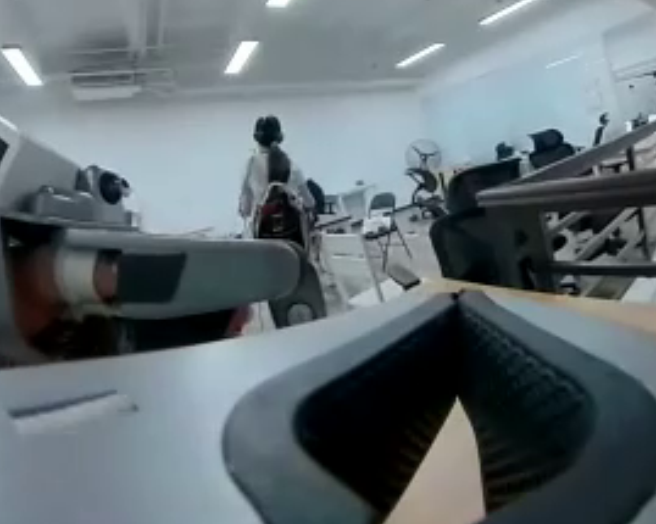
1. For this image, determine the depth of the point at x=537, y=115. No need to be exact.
about 456 cm
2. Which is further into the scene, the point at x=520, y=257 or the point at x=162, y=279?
the point at x=520, y=257
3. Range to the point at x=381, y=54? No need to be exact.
about 541 cm
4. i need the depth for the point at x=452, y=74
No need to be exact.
about 532 cm
